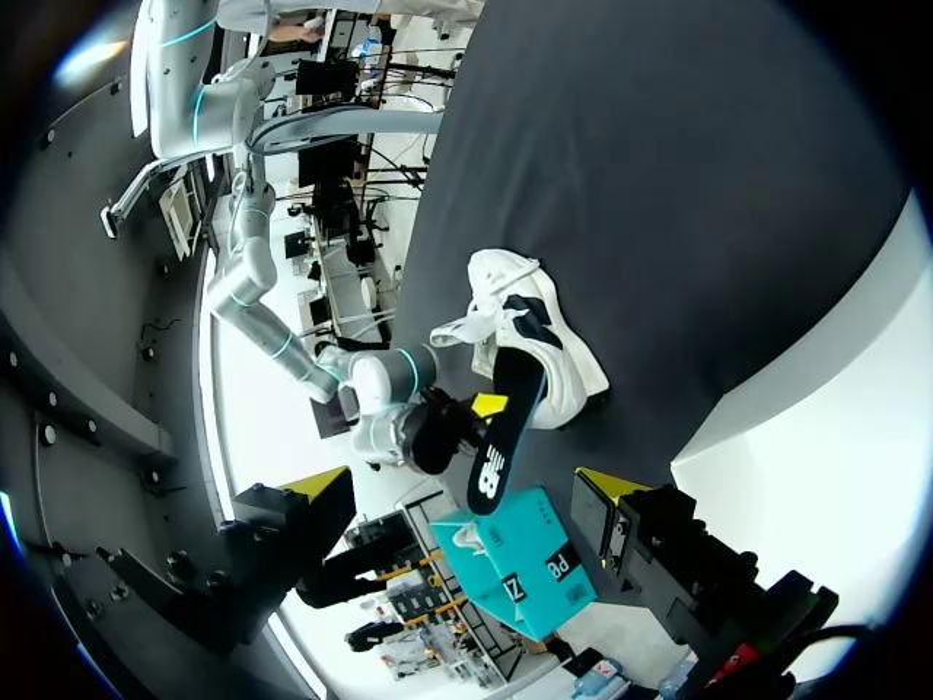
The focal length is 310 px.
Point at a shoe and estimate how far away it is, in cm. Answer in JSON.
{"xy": [513, 312], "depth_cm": 38.3}
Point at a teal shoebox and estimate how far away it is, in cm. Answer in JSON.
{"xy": [529, 579], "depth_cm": 43.2}
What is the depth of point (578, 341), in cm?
37.7
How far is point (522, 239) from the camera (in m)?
0.428
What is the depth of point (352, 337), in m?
3.580
